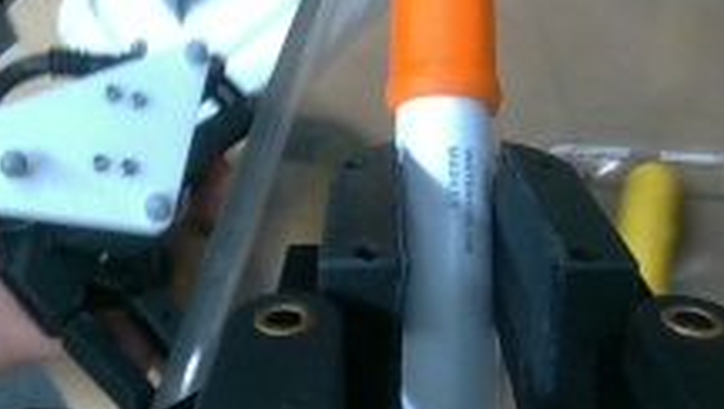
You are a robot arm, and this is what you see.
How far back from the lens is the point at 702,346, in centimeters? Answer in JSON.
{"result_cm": 7}

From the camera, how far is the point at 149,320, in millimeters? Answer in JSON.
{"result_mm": 234}

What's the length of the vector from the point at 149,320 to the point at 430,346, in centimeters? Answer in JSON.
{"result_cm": 16}

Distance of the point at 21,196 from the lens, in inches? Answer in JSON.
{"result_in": 7}

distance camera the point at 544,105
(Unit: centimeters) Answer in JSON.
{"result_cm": 28}

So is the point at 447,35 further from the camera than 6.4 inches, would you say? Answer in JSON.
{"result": false}

